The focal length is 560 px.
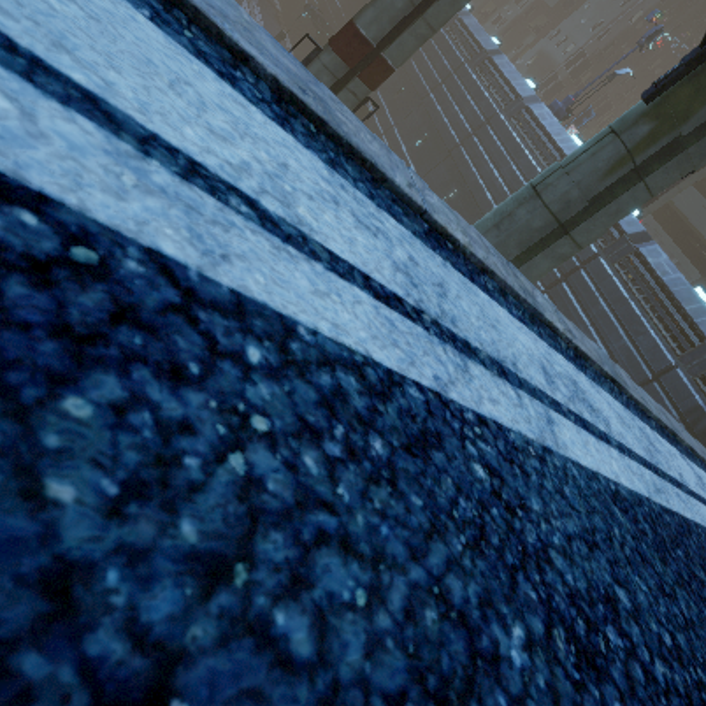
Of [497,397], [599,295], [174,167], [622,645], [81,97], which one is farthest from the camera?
[599,295]

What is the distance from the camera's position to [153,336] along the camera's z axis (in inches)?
24.9

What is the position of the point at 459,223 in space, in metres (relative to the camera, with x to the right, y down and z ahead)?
(0.42, -0.51, 2.11)

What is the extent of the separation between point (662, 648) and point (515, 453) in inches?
22.6

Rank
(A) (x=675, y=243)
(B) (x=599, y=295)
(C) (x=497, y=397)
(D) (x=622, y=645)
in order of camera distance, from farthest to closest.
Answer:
(A) (x=675, y=243), (B) (x=599, y=295), (C) (x=497, y=397), (D) (x=622, y=645)

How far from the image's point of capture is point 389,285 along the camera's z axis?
48.8 inches

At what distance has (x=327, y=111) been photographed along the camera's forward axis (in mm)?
1563

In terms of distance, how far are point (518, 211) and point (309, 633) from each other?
10.8 m

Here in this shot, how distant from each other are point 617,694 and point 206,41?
5.11 feet

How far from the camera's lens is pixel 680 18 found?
4615 centimetres

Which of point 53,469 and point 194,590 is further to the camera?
point 194,590

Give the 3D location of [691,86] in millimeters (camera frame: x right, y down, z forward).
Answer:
(5917, -4658, 8757)

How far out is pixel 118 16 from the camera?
101cm

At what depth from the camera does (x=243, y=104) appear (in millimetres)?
1262

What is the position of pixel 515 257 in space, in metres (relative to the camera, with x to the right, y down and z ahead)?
(3.56, -2.10, 11.68)

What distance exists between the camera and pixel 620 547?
1.46 metres

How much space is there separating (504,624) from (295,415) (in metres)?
0.44

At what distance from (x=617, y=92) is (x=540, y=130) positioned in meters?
30.9

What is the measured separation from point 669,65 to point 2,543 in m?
64.1

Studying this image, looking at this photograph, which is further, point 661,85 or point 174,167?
point 661,85

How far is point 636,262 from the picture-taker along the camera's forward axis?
21905 millimetres

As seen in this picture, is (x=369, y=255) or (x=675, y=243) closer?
(x=369, y=255)

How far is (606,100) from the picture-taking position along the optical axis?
51029 mm
